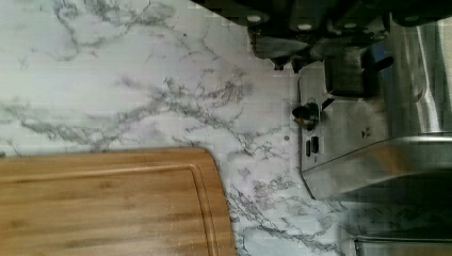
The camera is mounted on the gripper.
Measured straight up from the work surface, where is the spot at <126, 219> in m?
0.019 metres
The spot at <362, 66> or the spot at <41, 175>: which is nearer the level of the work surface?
the spot at <41, 175>
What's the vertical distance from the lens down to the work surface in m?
0.351 metres
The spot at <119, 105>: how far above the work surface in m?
0.000 metres
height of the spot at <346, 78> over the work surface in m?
0.154 metres
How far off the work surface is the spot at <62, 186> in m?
0.019 metres
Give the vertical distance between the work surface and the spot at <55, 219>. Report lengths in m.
0.019 metres
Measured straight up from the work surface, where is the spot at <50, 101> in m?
0.000 metres
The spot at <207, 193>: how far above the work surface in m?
0.019 metres
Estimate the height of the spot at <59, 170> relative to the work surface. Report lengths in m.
0.018 metres
